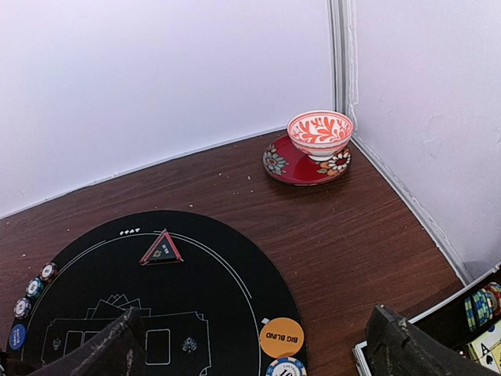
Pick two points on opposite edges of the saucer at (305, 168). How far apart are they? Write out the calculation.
True span ≈ 14.9 cm
Edges: (263, 155), (345, 171)
Span in pixels = √((345 - 263)² + (171 - 155)²) = 84 px
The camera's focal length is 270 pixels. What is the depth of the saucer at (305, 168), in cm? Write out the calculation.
Depth = focal length · true span / span in pixels = 270 · 14.9 / 84 = 47.9 cm
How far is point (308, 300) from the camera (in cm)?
28.9
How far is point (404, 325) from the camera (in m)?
0.07
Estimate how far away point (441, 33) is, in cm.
24.0
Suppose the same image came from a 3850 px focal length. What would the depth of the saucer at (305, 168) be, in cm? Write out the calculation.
Depth = focal length · true span / span in pixels = 3850 · 14.9 / 84 = 682.9 cm
